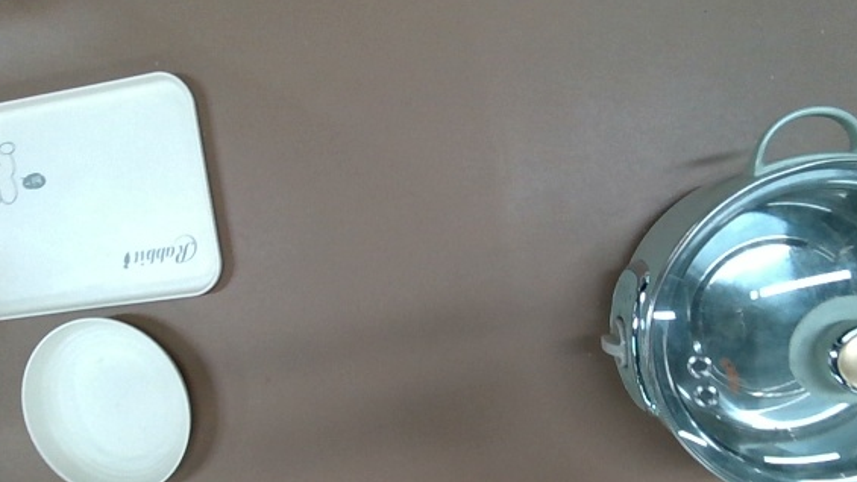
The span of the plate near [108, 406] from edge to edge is 0.20 meters.
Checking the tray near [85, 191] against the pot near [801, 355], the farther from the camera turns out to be the tray.
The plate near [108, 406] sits 0.64 meters from the camera.
